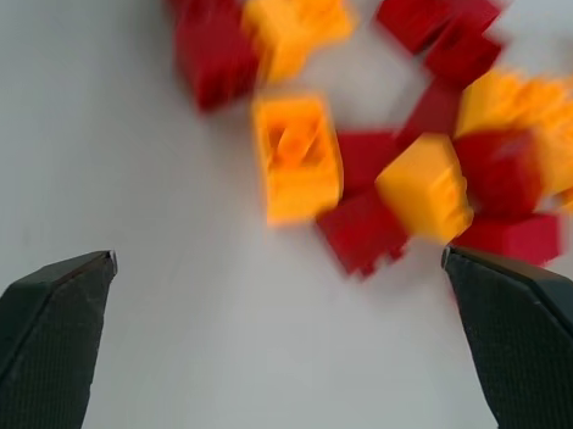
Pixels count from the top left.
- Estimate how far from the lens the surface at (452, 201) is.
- Depth: 18.5 cm.
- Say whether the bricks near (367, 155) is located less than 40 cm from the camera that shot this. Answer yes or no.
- yes
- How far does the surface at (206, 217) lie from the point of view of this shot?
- Depth: 20.1 cm.
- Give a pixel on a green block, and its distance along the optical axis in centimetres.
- I can't tell, because I don't see any green block.
